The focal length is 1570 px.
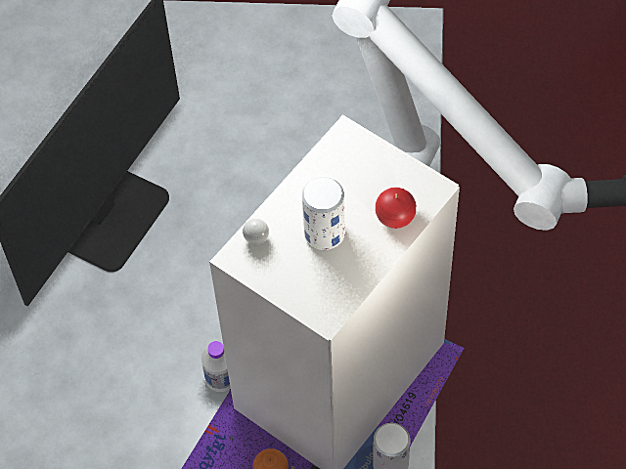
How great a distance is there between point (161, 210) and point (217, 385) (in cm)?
42.9

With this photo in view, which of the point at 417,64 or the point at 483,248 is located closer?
the point at 417,64

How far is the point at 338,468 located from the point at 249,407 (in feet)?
0.655

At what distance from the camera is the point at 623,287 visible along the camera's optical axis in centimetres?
411.7

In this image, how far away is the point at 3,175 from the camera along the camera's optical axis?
3.263 m

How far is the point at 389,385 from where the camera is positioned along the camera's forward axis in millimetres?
2862

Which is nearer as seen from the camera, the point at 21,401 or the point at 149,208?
the point at 21,401

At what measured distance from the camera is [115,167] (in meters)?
3.108

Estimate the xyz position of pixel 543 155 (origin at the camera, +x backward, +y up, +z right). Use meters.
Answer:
(-4.337, 0.218, 0.638)

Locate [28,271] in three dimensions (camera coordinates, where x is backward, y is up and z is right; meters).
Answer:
(-2.948, -0.069, -0.535)

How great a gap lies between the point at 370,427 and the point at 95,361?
1.821ft

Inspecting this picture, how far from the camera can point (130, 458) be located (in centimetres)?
292.8

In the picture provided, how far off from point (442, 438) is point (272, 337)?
4.740 ft

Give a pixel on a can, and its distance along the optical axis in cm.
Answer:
[391, 447], 279.4 cm

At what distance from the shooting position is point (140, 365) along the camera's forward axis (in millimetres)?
3027

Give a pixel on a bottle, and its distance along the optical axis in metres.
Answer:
(215, 367), 2.915 metres

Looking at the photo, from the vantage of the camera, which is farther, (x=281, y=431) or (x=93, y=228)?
(x=93, y=228)

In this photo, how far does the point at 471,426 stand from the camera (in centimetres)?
392.5

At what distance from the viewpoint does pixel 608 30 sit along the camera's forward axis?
4554mm
